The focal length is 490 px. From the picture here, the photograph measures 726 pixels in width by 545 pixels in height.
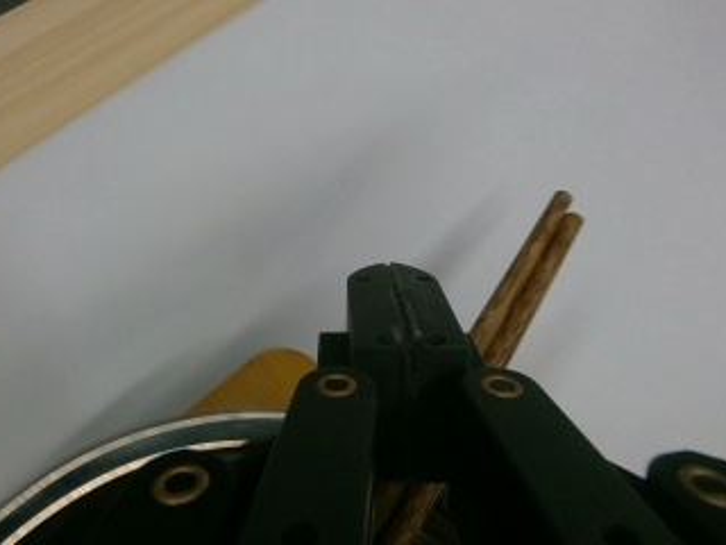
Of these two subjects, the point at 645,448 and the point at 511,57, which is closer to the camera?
the point at 645,448

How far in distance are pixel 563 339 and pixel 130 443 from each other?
0.439 ft

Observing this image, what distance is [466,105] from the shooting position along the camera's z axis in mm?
193

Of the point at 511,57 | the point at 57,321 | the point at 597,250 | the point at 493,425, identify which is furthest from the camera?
the point at 511,57

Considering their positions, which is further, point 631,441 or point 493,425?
point 631,441

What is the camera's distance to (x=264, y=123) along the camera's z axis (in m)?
0.183

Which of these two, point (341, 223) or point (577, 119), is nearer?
point (341, 223)

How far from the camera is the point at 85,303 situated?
0.506 ft

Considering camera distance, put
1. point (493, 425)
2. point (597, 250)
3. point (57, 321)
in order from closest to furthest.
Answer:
point (493, 425), point (57, 321), point (597, 250)

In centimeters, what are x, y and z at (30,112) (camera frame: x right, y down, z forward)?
(-13.8, -6.7, 19.8)

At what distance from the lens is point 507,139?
0.620 feet

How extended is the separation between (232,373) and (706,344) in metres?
0.155

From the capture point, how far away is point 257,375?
14.6cm

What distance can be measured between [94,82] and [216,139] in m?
0.074

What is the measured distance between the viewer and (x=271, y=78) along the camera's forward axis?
19.0 centimetres

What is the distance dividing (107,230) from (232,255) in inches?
1.71

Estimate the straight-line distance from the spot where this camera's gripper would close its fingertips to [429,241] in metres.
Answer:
0.063

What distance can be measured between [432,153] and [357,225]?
0.136 feet

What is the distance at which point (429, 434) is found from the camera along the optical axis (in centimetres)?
8.0

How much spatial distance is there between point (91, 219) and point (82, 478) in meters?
0.113

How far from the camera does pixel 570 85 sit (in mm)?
201

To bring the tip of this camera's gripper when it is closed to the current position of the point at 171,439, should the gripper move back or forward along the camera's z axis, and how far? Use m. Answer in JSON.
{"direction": "back", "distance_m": 0.035}

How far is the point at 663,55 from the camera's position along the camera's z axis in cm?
21.0

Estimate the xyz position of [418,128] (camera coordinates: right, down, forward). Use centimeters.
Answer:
(2.1, -5.5, 18.7)

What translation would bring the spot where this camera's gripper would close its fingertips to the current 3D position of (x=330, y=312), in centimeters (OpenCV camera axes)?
(-1.6, 0.5, 4.6)

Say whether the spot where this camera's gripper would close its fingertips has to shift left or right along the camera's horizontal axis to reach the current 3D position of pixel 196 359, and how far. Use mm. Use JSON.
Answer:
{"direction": "left", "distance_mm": 57}

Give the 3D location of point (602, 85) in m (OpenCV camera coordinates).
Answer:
(0.097, -0.076, 0.202)
